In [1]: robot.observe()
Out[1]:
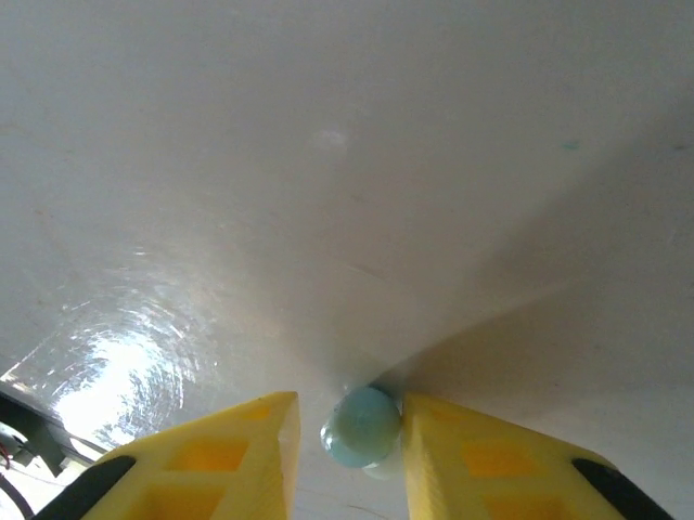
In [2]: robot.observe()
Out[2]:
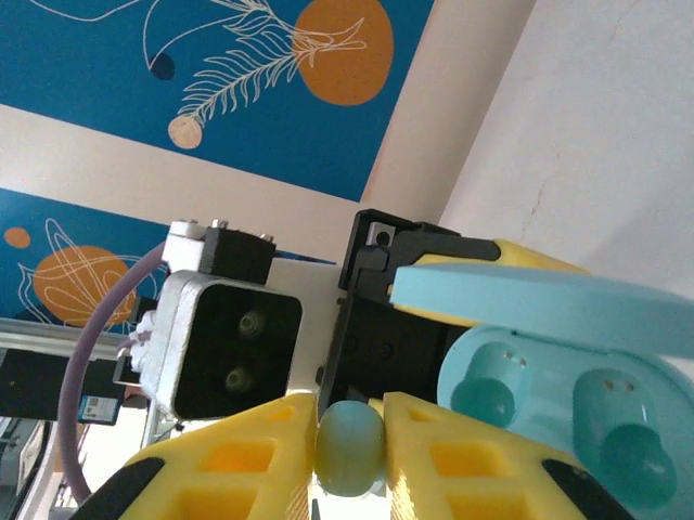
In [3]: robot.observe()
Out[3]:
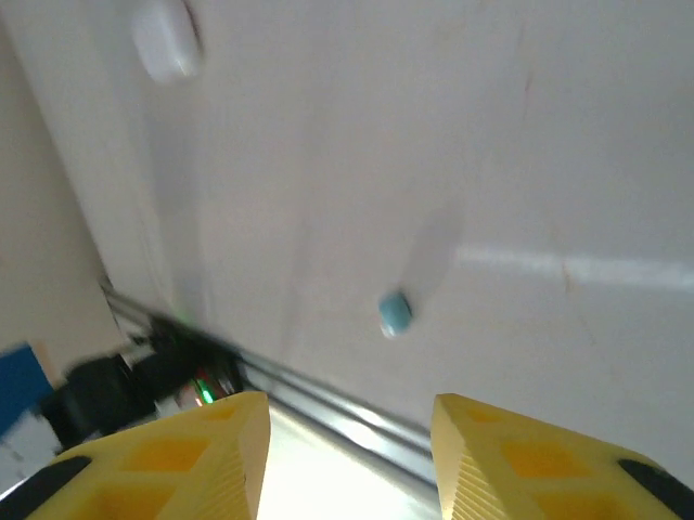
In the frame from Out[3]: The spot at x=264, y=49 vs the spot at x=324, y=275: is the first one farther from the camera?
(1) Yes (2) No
2

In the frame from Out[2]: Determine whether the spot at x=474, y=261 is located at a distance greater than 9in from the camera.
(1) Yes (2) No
2

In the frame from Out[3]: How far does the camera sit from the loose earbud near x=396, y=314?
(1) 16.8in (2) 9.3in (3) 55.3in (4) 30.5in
2

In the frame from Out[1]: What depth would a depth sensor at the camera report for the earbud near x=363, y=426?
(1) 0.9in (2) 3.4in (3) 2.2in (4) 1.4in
2

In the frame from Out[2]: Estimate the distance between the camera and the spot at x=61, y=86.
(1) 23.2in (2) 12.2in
1

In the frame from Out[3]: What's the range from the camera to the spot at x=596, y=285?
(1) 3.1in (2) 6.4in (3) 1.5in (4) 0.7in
2

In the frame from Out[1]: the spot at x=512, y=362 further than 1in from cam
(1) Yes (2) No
1

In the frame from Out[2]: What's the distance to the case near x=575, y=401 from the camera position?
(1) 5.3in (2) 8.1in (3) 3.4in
3

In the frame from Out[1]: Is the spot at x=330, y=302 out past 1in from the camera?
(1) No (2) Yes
2

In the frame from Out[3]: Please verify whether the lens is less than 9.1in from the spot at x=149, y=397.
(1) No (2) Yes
1

